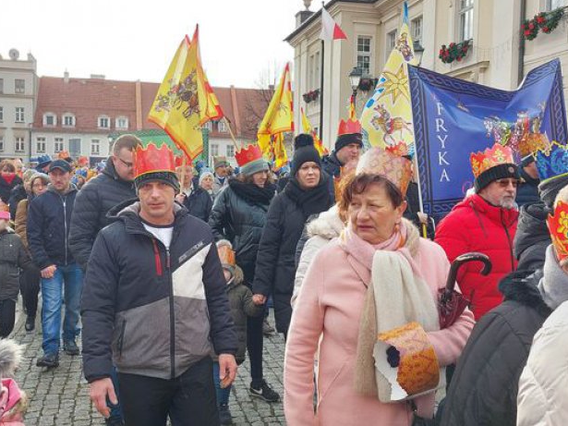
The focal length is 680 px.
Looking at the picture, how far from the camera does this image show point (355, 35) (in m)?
29.3

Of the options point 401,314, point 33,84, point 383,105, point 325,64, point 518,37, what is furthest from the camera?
point 33,84

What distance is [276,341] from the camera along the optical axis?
754 centimetres

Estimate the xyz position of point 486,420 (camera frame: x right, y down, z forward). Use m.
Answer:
(0.54, 0.56, 1.83)

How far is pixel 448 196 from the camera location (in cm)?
455

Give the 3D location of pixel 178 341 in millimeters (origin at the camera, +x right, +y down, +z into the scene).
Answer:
(-526, 641, 3399)

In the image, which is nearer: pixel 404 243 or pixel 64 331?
pixel 404 243

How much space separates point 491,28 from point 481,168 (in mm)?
16032

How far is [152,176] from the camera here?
362 cm

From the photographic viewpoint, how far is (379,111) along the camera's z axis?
6.47 metres

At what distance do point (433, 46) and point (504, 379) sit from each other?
2172 centimetres

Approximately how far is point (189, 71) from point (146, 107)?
2655 inches

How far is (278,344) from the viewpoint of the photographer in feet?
24.3

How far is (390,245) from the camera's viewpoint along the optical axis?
109 inches

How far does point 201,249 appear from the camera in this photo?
3.60 meters

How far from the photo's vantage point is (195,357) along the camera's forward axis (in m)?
3.46

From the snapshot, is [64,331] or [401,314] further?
[64,331]

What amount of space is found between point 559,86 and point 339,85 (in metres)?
25.2

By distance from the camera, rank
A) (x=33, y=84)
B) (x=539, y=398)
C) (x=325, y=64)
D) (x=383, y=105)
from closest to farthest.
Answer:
(x=539, y=398) → (x=383, y=105) → (x=325, y=64) → (x=33, y=84)

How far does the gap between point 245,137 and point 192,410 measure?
6314 cm

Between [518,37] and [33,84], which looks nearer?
[518,37]

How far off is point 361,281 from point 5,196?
10751 mm

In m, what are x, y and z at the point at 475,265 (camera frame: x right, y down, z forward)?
(1.08, 0.30, 3.85)
